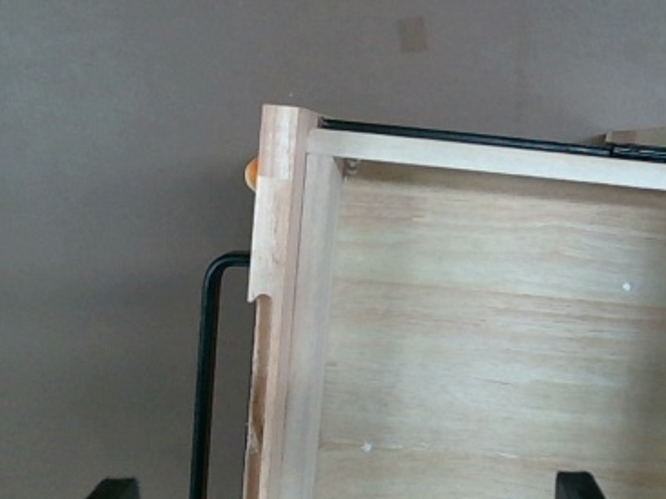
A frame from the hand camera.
Distance from the thin black handle at pixel (204, 401) to the point at (198, 97)?
=> 32.4 cm
Distance of the thin black handle at pixel (204, 401) from the lens?
=> 39.6 cm
the depth at the point at (548, 127)?
=> 60.5 cm
Estimate the distance between the camera and the point at (131, 249).
=> 65.8 cm
which of the point at (470, 176) and the point at (198, 97) does the camera see from farther away
=> the point at (198, 97)
So how far away from us is the point at (115, 498) in this picture?
=> 14.1 cm
Less than 100 cm from the camera: is that where the point at (352, 420) is? Yes or no?
=> yes
